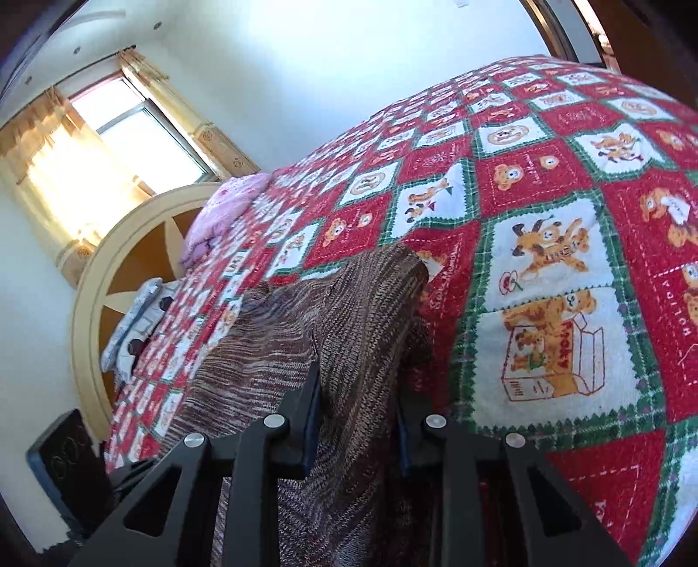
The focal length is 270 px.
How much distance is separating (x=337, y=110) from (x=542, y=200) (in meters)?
2.086

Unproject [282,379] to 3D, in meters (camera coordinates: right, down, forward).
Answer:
(-0.037, 0.043, 0.136)

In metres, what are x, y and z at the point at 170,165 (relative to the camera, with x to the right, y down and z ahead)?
(-1.299, -0.963, 1.417)

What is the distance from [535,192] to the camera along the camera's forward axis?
0.458 feet

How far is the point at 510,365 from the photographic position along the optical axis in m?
0.093

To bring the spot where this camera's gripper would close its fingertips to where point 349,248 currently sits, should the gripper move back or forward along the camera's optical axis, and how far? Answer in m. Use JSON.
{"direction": "forward", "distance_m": 0.116}

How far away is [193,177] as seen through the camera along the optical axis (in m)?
1.564

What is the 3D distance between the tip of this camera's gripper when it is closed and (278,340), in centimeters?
5.1

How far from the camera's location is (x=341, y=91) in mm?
1547

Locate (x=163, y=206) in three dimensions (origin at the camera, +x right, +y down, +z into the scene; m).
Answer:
(-1.138, -0.562, 1.257)

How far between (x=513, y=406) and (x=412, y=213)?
0.177 meters

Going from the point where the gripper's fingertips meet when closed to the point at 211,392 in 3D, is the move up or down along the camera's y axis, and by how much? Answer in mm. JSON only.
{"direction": "down", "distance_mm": 27}

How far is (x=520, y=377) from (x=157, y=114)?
2.408m

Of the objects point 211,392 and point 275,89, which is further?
point 275,89

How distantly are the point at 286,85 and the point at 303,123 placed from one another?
381 mm

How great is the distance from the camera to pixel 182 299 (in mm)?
799

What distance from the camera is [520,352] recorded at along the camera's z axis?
0.093 metres

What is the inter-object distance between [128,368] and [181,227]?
3.167ft

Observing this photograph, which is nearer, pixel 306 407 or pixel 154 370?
pixel 306 407

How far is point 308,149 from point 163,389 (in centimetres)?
216.0

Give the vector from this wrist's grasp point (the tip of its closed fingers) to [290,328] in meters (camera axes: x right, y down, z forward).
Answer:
(-0.036, -0.020, 0.022)

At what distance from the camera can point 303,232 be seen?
343 mm

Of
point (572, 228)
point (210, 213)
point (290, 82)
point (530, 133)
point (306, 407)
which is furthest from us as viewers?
point (290, 82)

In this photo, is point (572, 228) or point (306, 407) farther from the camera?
point (572, 228)

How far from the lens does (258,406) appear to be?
0.135 meters

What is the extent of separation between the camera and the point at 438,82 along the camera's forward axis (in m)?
1.309

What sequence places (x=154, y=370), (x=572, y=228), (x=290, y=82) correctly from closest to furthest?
1. (x=572, y=228)
2. (x=154, y=370)
3. (x=290, y=82)
